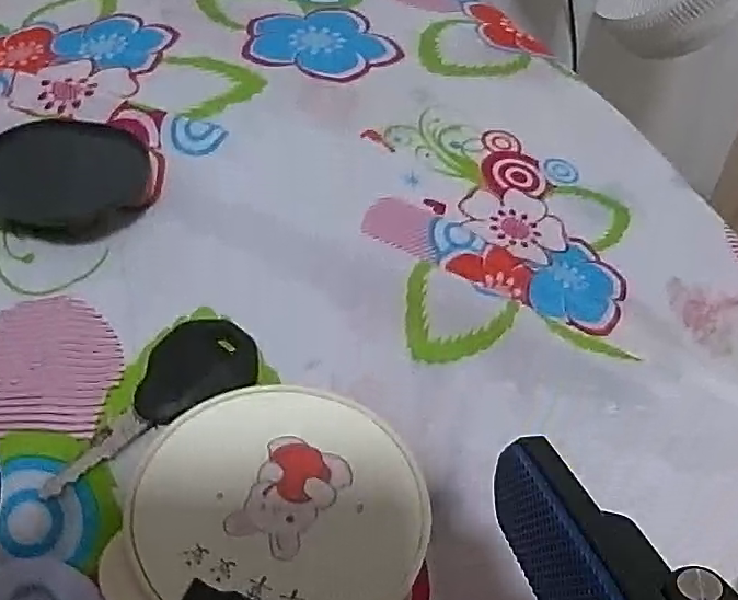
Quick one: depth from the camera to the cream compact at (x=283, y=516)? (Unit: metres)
0.153
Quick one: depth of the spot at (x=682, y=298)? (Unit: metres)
0.226
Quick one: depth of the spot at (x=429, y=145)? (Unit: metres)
0.273
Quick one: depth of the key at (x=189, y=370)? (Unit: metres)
0.183
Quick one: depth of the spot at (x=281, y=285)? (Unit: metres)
0.213
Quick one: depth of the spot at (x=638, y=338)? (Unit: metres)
0.210
